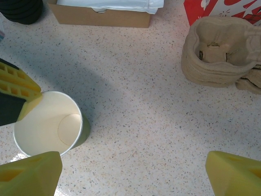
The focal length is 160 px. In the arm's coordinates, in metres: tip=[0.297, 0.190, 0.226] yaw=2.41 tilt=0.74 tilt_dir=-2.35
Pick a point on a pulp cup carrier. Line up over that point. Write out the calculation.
Pulp cup carrier: pixel (220, 53)
Spot straight below the gripper: (129, 150)
Error right in the image ≈ 0.170 m
Error up in the image ≈ 0.170 m
Image right, in the arm's axes = (cos(yaw), sin(yaw)) = (cos(2.41), sin(2.41)) = (-0.744, 0.668)
Image up, in the arm's axes = (-sin(yaw), cos(yaw)) = (-0.668, -0.744)
Move = error right × image right + error up × image up = 0.170 × (-0.744, 0.668) + 0.170 × (-0.668, -0.744) = (-0.240, -0.013) m
Target = tip + move = (0.297, 0.190) + (-0.240, -0.013) = (0.057, 0.177) m
Distance to move = √((-0.240)² + (-0.013)²) = 0.240 m
Lined up to begin with (within 0.02 m)? 0.240 ≥ 0.02, so no
